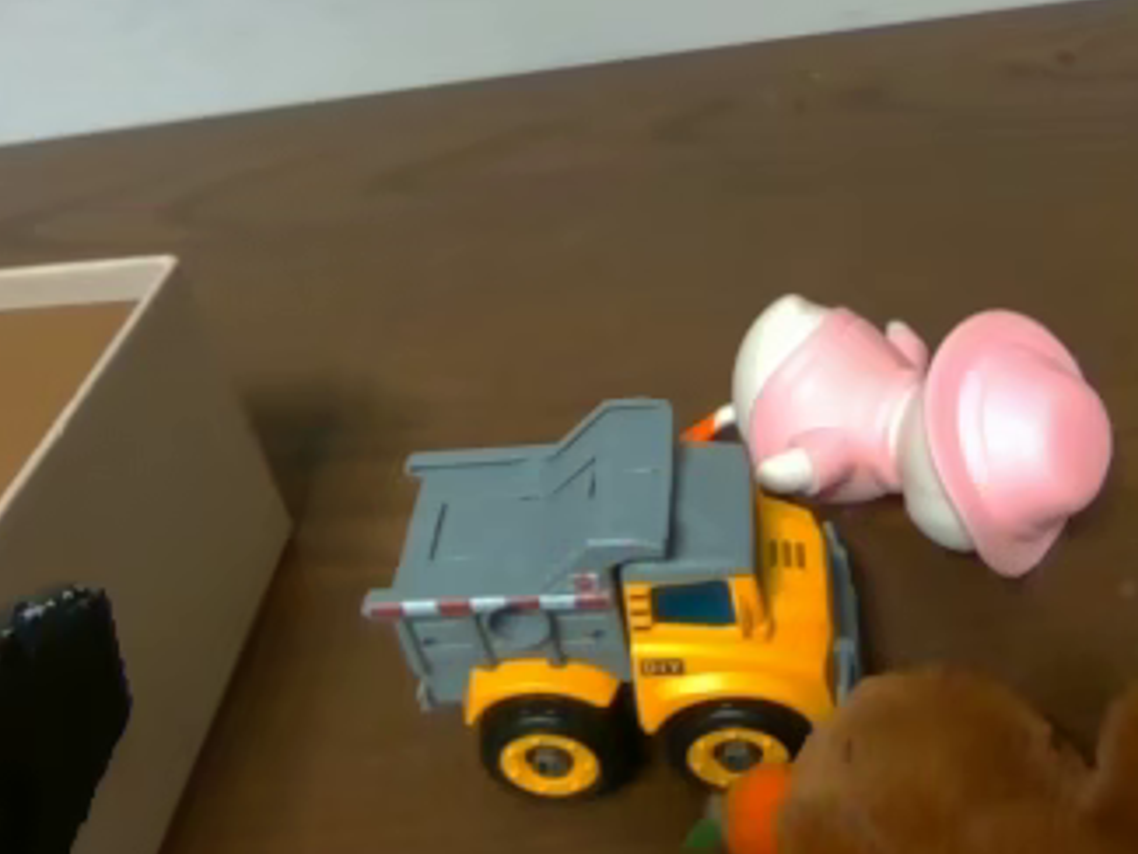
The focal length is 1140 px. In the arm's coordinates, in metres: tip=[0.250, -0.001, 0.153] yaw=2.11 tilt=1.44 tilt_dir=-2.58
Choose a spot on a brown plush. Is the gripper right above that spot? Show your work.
Brown plush: pixel (950, 803)
Spot straight below the gripper: below the image
Gap right in the image ≈ 0.032 m
Gap up in the image ≈ 0.044 m
Image right, in the arm's axes = (cos(yaw), sin(yaw)) = (cos(2.11), sin(2.11)) = (-0.513, 0.858)
Image up, in the arm's axes = (-sin(yaw), cos(yaw)) = (-0.858, -0.513)
Move = gap right × image right + gap up × image up = 0.032 × (-0.513, 0.858) + 0.044 × (-0.858, -0.513) = (-0.054, 0.005) m
Goal = tip + move = (0.250, -0.001) + (-0.054, 0.005) = (0.196, 0.004) m
Distance to move = √((-0.054)² + 0.005²) = 0.054 m
Lined up (within 0.02 m)? 0.054 ≥ 0.02, so no
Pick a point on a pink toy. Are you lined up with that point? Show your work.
Pink toy: pixel (968, 428)
Spot straight below the gripper: below the image
Gap right in the image ≈ 0.058 m
Gap up in the image ≈ 0.150 m
Image right, in the arm's axes = (cos(yaw), sin(yaw)) = (cos(2.11), sin(2.11)) = (-0.513, 0.858)
Image up, in the arm's axes = (-sin(yaw), cos(yaw)) = (-0.858, -0.513)
Move = gap right × image right + gap up × image up = 0.058 × (-0.513, 0.858) + 0.150 × (-0.858, -0.513) = (-0.158, -0.027) m
Goal = tip + move = (0.250, -0.001) + (-0.158, -0.027) = (0.092, -0.028) m
Distance to move = √((-0.158)² + (-0.027)²) = 0.160 m
Lined up (within 0.02 m)? 0.160 ≥ 0.02, so no
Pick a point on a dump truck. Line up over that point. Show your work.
Dump truck: pixel (618, 607)
Spot straight below the gripper: below the image
Gap right in the image ≈ -0.024 m
Gap up in the image ≈ 0.098 m
Image right, in the arm's axes = (cos(yaw), sin(yaw)) = (cos(2.11), sin(2.11)) = (-0.513, 0.858)
Image up, in the arm's axes = (-sin(yaw), cos(yaw)) = (-0.858, -0.513)
Move = gap right × image right + gap up × image up = -0.024 × (-0.513, 0.858) + 0.098 × (-0.858, -0.513) = (-0.072, -0.071) m
Goal = tip + move = (0.250, -0.001) + (-0.072, -0.071) = (0.178, -0.072) m
Distance to move = √((-0.072)² + (-0.071)²) = 0.101 m
Already lined up (within 0.02 m)? 0.101 ≥ 0.02, so no
